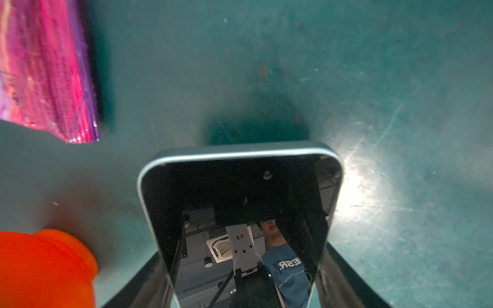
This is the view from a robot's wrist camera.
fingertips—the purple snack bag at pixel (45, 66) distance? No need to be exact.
approximately 11 centimeters
